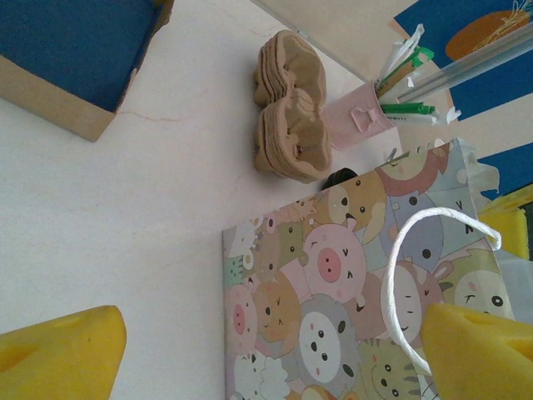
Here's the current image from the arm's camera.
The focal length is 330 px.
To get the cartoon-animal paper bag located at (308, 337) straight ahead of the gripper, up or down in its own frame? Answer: down
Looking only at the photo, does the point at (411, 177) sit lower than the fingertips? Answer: no
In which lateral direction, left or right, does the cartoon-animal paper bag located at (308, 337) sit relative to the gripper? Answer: right
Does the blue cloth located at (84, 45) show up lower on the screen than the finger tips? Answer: no
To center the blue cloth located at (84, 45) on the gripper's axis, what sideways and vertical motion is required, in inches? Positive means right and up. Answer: (-7.3, 2.8)
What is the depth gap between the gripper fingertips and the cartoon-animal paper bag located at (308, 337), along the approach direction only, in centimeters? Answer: 11.9
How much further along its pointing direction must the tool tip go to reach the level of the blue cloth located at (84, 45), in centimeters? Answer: 28.9
